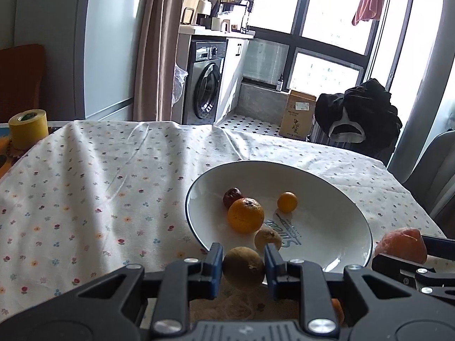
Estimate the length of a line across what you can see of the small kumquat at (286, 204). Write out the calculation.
Actual size ≈ 2.7 cm
Edges: (282, 212), (292, 193)
Size in the image = √((292 - 282)² + (212 - 193)²) = 21 px
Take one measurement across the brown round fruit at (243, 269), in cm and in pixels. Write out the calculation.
Actual size ≈ 2.0 cm
Edges: (243, 247), (243, 287)
Size in the image = 287 - 247 = 40 px
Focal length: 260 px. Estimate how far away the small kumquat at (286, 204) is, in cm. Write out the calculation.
Distance from the camera = focal length × actual size / size in the image = 260 × 2.7 / 21 = 33.4 cm
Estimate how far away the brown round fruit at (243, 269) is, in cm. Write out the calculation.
Distance from the camera = focal length × actual size / size in the image = 260 × 2.0 / 40 = 13.0 cm
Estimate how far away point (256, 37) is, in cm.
251.1
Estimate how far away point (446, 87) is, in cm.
92.8
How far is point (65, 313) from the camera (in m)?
0.05
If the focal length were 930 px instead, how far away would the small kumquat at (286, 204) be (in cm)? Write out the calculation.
Distance from the camera = focal length × actual size / size in the image = 930 × 2.7 / 21 = 119.6 cm
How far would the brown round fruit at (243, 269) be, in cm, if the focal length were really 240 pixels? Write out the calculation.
Distance from the camera = focal length × actual size / size in the image = 240 × 2.0 / 40 = 12.0 cm
